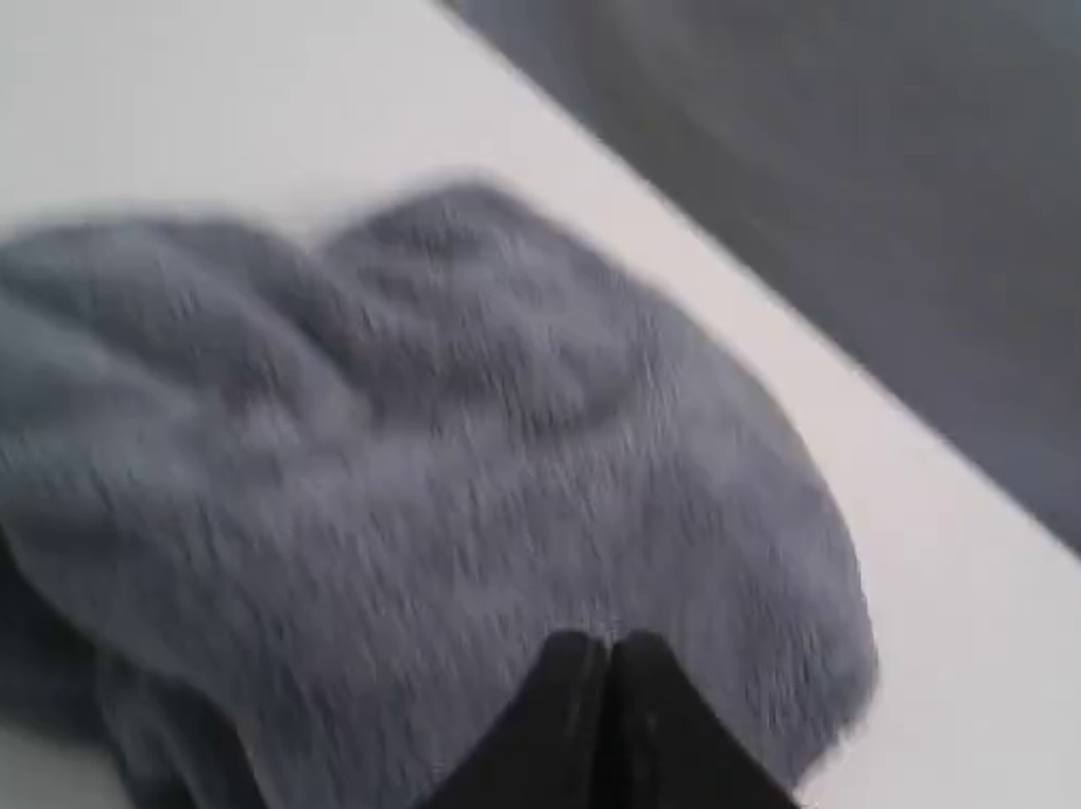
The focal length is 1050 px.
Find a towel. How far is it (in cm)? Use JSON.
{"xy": [312, 485], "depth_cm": 19.3}
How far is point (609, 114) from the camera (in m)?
1.119
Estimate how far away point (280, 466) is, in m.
0.200
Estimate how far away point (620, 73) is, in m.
1.063
